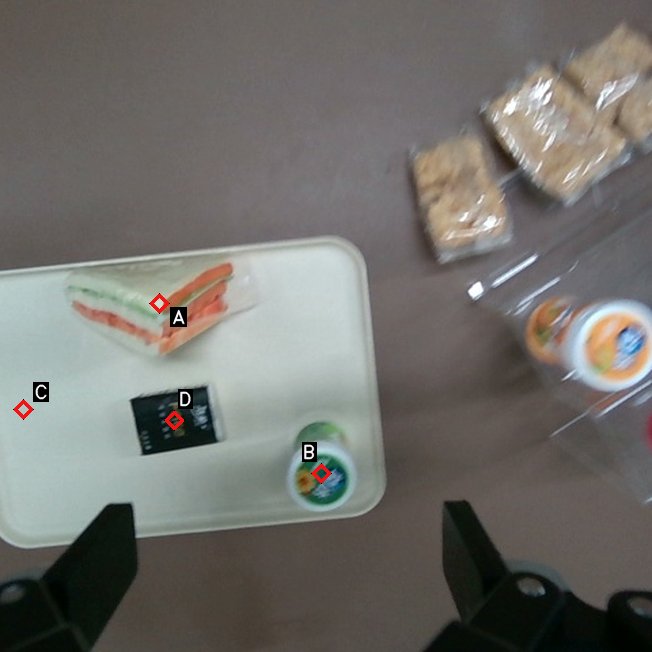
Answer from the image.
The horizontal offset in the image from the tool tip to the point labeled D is 130 millimetres to the left.
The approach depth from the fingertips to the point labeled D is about 313 millimetres.
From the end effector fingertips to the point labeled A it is 272 millimetres.
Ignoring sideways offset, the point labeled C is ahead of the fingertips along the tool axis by 339 millimetres.
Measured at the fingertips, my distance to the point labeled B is 270 millimetres.
